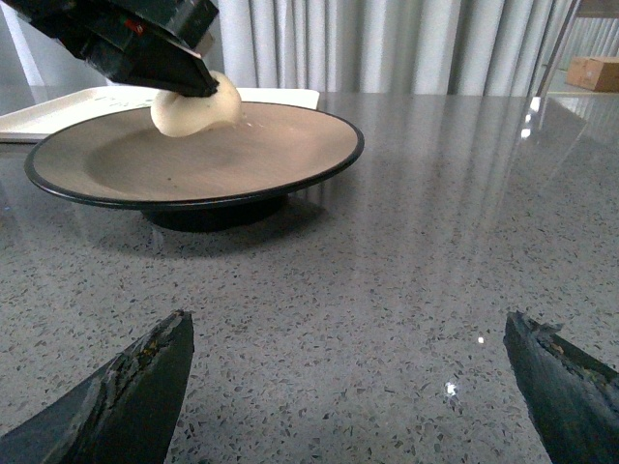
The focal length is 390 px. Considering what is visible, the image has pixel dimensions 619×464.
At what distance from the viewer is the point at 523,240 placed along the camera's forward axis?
0.828 ft

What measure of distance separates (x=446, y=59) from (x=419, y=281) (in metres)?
0.576

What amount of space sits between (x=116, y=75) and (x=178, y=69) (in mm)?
46

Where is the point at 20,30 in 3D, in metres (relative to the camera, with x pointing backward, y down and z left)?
(-0.677, -0.366, 0.512)

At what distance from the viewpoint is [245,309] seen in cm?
19.1

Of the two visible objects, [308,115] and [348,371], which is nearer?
[348,371]

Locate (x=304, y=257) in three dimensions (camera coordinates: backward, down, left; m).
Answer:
(-0.232, 0.013, 0.003)

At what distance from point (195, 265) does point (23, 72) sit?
76.4cm

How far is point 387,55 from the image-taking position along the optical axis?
0.658 meters

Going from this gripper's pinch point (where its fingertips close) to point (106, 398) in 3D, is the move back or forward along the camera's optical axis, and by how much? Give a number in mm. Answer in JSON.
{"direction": "back", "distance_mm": 33}

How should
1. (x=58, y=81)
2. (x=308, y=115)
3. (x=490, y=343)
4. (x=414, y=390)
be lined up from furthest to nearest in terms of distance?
(x=58, y=81), (x=308, y=115), (x=490, y=343), (x=414, y=390)

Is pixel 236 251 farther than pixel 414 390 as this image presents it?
Yes

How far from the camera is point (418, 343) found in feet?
0.564

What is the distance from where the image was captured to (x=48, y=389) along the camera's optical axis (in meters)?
0.149

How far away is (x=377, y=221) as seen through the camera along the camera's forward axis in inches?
10.74

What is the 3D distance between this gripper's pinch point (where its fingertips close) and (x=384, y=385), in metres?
0.068

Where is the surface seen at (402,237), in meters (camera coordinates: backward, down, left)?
(-0.254, 0.000, -0.061)

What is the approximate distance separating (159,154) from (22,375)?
7.83 inches

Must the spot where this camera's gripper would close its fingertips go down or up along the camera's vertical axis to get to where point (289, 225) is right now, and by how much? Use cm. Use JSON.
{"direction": "up", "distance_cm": 3.0}

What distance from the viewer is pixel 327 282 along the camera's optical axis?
210 mm

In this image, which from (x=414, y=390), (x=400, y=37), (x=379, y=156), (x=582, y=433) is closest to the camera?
(x=582, y=433)

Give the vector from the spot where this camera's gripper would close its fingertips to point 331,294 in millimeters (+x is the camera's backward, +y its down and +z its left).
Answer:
(-102, 8, -3)

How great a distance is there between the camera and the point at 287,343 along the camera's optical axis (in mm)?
172

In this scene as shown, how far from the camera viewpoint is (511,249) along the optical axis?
0.796 ft

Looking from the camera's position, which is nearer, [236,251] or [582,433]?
[582,433]

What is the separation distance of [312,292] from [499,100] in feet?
2.042

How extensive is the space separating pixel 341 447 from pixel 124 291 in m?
0.137
